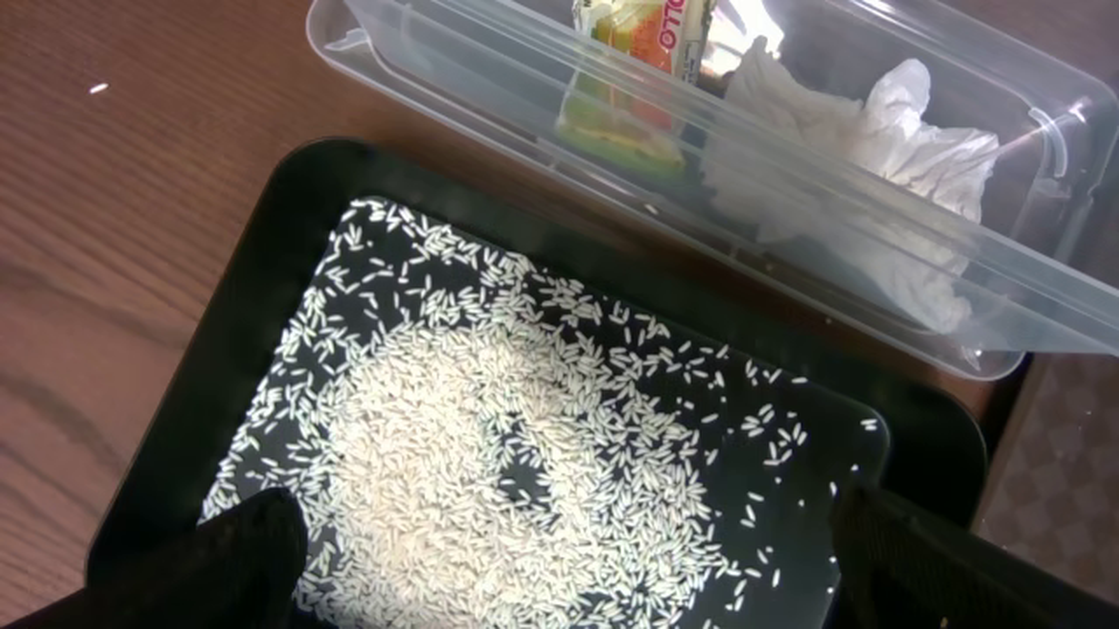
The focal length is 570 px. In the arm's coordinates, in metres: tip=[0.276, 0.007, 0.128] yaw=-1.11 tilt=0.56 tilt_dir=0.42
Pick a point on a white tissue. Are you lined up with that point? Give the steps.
White tissue: pixel (934, 159)
Where the gripper would land: (550, 434)
Error right in the picture ≈ 0.140 m
Error up in the picture ≈ 0.104 m
Picture right, in the arm's axes = (cos(yaw), sin(yaw)) = (cos(-1.11), sin(-1.11)) = (0.445, -0.896)
Picture up, in the arm's axes = (-sin(yaw), cos(yaw)) = (0.896, 0.445)
Move = error right * picture right + error up * picture up = 0.140 * (0.445, -0.896) + 0.104 * (0.896, 0.445) = (0.155, -0.079) m
Target = tip + move = (0.276, 0.007) + (0.155, -0.079) = (0.431, -0.072) m
Distance to move = sqrt(0.155^2 + (-0.079)^2) = 0.174 m
Lined up (within 0.02 m)? 0.174 >= 0.02, so no
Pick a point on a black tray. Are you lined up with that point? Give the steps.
Black tray: pixel (336, 172)
Where the gripper would land: (550, 434)
Error right in the picture ≈ -0.084 m
Error up in the picture ≈ 0.101 m
Picture right, in the arm's axes = (cos(yaw), sin(yaw)) = (cos(-1.11), sin(-1.11)) = (0.445, -0.896)
Picture up, in the arm's axes = (-sin(yaw), cos(yaw)) = (0.896, 0.445)
Move = error right * picture right + error up * picture up = -0.084 * (0.445, -0.896) + 0.101 * (0.896, 0.445) = (0.053, 0.120) m
Target = tip + move = (0.276, 0.007) + (0.053, 0.120) = (0.329, 0.127) m
Distance to move = sqrt(0.053^2 + 0.120^2) = 0.131 m
Lined up (within 0.02 m)? 0.131 >= 0.02, so no
